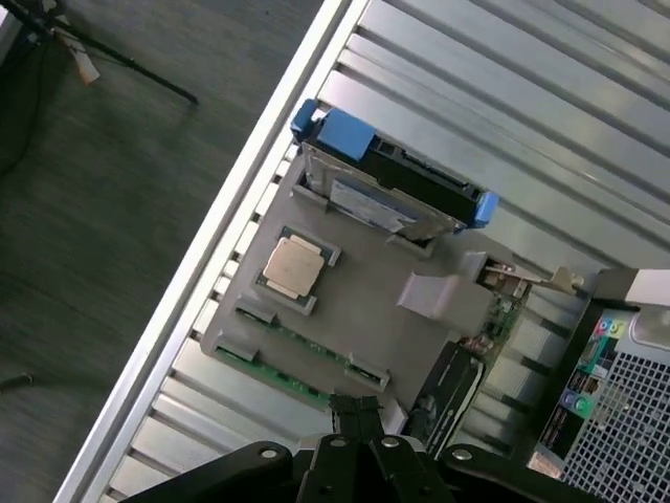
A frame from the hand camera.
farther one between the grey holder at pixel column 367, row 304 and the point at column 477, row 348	The grey holder at pixel column 367, row 304.
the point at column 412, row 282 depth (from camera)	36.6 centimeters.
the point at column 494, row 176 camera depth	38.3 centimeters.
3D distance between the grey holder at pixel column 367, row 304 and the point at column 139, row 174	107.6 centimeters.
